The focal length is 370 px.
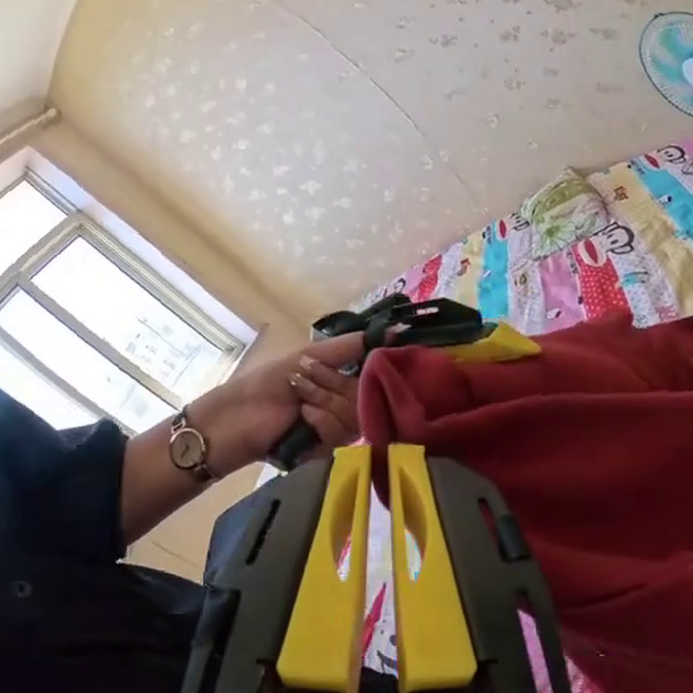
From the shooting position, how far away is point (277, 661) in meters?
0.049

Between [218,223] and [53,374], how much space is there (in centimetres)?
116.5

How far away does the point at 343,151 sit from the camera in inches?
60.86

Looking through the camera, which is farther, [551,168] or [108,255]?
[108,255]

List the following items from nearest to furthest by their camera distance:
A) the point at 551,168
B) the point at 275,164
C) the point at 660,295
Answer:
the point at 660,295 → the point at 551,168 → the point at 275,164

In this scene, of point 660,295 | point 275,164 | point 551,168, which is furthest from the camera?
point 275,164

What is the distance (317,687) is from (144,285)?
90.72 inches

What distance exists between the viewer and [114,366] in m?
1.695

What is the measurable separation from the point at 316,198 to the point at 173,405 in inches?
48.23

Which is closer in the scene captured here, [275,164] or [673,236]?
[673,236]

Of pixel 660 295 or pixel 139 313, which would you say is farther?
pixel 139 313

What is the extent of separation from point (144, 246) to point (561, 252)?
199.0cm

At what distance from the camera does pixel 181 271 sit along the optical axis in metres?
1.967

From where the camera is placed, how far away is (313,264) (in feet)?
6.623

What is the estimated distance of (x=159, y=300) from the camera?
202.5 cm

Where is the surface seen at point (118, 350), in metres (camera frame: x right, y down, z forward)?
(-1.167, -0.045, 1.738)

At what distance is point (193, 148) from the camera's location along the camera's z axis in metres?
1.769

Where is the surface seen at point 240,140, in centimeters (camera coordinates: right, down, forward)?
(-49.9, -100.9, 166.7)

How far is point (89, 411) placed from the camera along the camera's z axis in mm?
1497

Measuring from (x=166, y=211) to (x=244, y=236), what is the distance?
0.518 m

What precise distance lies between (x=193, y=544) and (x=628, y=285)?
1.794 meters

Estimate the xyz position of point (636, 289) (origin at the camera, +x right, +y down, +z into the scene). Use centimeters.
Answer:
(58.8, -16.0, 63.8)

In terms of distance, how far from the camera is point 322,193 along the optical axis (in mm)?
1720
